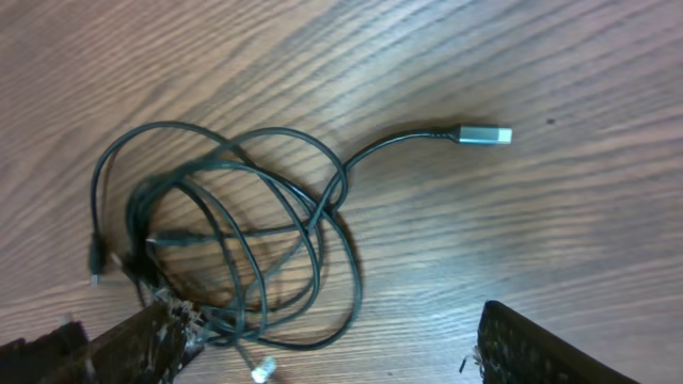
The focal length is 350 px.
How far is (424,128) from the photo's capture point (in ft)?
0.663

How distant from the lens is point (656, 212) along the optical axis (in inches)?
7.28

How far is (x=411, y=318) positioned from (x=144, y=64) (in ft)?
0.834

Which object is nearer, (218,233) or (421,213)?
(421,213)

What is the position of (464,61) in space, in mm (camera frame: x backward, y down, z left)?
(-187, -70, -68)

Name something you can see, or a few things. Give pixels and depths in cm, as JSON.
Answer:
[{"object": "silver-tipped plug", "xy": [483, 134], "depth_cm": 19.1}]

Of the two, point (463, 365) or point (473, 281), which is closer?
point (473, 281)

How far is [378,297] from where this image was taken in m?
0.243

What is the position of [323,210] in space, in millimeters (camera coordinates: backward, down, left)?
(-230, 14, 10)

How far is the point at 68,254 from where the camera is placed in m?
0.310

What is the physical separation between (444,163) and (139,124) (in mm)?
215

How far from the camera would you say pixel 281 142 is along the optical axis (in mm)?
227

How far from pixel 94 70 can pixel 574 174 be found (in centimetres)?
32.1

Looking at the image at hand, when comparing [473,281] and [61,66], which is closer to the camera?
[473,281]

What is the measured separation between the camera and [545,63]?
178 mm

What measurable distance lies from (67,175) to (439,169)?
0.293 metres

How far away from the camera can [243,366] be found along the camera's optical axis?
0.971 feet

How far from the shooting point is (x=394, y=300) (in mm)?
240
